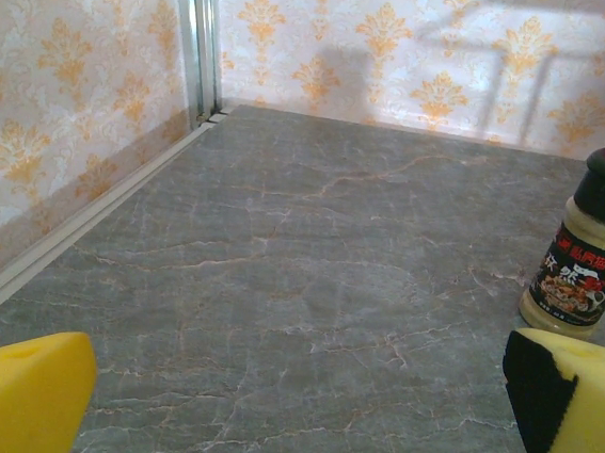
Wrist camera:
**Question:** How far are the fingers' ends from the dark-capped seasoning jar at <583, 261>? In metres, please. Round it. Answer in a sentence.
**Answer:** The dark-capped seasoning jar at <583, 261> sits 0.19 metres from the gripper's fingertips.

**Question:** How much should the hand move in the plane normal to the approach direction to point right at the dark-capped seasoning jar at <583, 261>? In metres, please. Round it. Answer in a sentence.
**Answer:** The in-plane displacement from the gripper axis to the dark-capped seasoning jar at <583, 261> amounts to 0.15 metres to the right and 0.05 metres down.

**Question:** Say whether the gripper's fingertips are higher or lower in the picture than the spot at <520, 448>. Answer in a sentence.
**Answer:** In the picture, the gripper's fingertips appear higher than the spot at <520, 448>.

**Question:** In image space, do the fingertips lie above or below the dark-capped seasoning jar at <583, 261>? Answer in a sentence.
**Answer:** In the image, the fingertips are below the dark-capped seasoning jar at <583, 261>.

